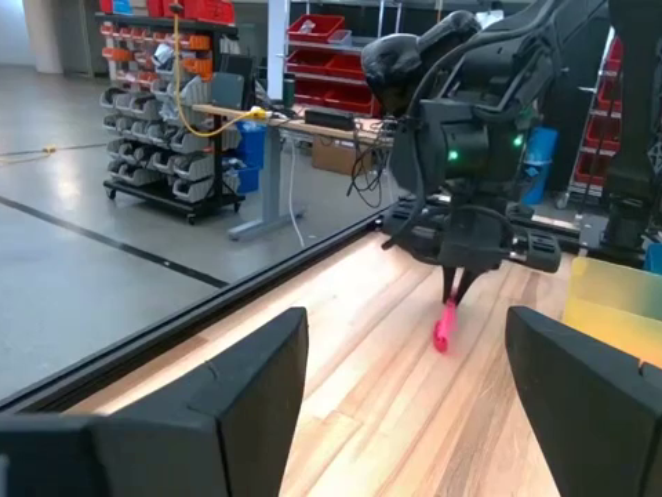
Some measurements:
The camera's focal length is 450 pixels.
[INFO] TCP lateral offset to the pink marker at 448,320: 7.0 centimetres right
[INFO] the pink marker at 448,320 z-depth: 46.2 centimetres
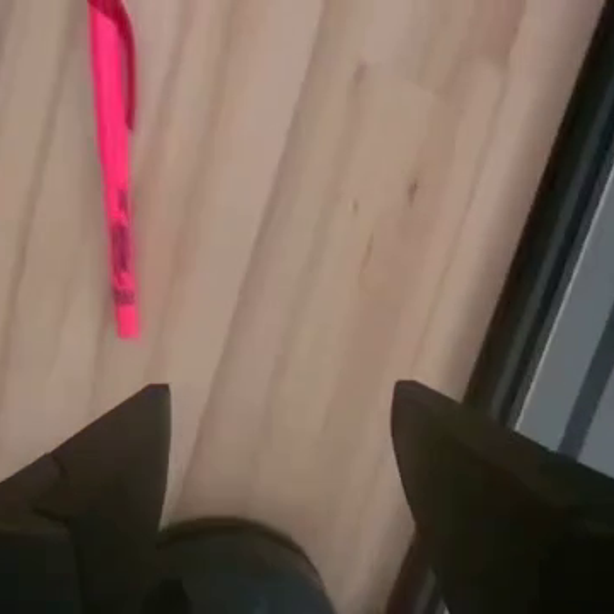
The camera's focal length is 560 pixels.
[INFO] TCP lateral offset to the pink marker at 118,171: 5.6 centimetres left
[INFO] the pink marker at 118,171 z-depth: 21.9 centimetres
